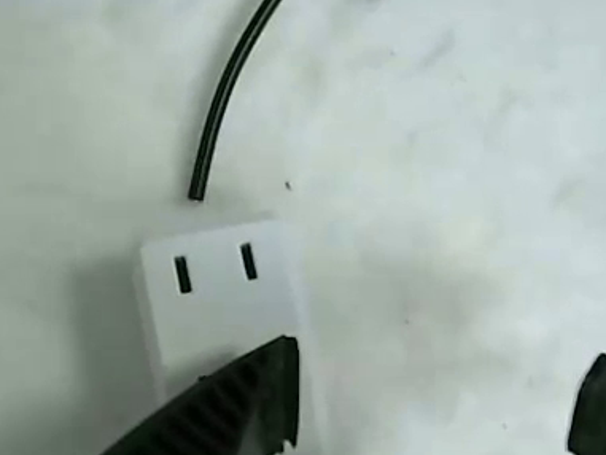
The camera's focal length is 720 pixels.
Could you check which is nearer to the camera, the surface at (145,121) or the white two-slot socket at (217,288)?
the white two-slot socket at (217,288)
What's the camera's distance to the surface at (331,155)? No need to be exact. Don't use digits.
one hundred sixty-five millimetres
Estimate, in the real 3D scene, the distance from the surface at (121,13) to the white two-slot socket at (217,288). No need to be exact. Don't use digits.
seventy-three millimetres
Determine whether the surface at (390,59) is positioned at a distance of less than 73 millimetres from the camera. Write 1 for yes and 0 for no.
0
